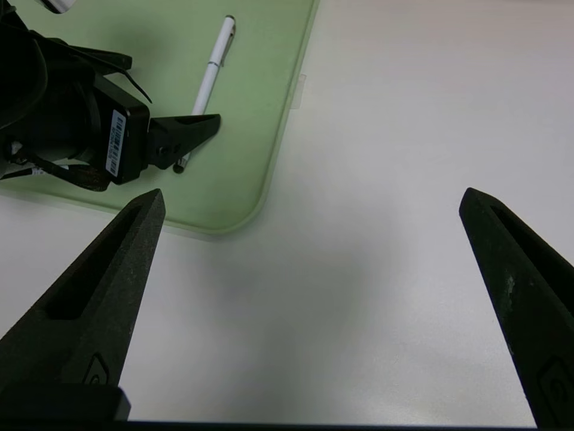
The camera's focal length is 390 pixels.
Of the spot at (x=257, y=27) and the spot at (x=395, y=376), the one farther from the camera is the spot at (x=257, y=27).
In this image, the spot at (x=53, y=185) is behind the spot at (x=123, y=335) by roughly 21.4 cm.
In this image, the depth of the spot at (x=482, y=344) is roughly 23.2 cm.
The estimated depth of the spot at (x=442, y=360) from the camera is 23.2 cm.
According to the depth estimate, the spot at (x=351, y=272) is 25.3 cm from the camera.
